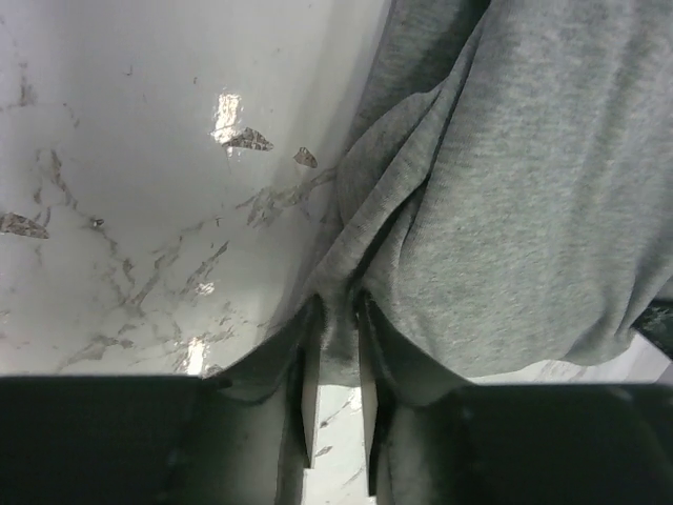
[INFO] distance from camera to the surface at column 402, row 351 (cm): 9.3
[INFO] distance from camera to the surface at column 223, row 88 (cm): 11.2
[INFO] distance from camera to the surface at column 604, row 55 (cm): 11.9
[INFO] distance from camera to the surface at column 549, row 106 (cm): 12.0
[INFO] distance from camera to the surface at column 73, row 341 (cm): 12.4
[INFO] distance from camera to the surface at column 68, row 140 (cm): 9.9
